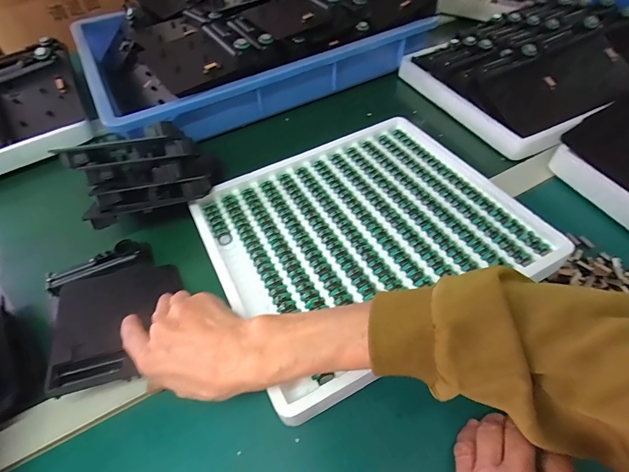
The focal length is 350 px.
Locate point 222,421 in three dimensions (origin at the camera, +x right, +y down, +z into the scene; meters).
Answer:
(-0.078, 0.157, 0.298)

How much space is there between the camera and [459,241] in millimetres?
368

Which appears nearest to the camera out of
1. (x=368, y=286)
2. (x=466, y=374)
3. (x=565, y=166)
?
(x=466, y=374)

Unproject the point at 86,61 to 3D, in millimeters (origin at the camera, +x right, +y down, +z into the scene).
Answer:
(-360, -275, 555)

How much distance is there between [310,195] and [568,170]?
0.327 metres

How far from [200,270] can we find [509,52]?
0.547m

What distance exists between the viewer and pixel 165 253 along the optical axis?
423mm

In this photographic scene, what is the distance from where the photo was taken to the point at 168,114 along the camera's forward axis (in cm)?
48.0

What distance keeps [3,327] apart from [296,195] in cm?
32.0

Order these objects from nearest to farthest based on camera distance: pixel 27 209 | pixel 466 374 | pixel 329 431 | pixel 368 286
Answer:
pixel 466 374 < pixel 329 431 < pixel 368 286 < pixel 27 209

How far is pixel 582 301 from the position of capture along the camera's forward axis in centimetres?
19.7

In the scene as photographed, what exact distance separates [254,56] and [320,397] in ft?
1.526

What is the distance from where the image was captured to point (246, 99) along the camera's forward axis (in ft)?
1.742

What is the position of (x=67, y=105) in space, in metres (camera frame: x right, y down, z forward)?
(-0.380, -0.202, 0.541)

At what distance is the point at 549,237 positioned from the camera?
36.1cm

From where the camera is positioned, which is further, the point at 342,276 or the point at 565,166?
the point at 565,166

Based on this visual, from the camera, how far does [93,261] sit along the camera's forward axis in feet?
1.325

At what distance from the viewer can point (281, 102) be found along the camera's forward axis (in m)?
0.554

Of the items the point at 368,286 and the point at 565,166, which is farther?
the point at 565,166

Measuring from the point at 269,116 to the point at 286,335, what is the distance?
1.369 feet

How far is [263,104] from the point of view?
1.784 ft

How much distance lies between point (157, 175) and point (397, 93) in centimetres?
47.3

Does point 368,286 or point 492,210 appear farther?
point 492,210
